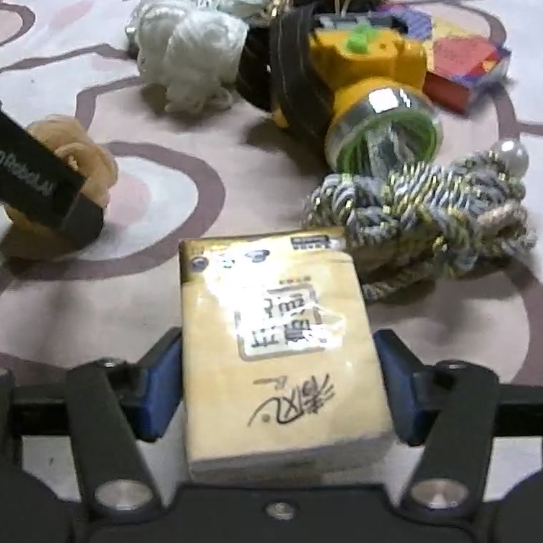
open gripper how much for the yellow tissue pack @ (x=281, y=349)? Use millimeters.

45 millimeters.

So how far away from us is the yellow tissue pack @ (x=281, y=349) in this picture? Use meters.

0.123 meters.

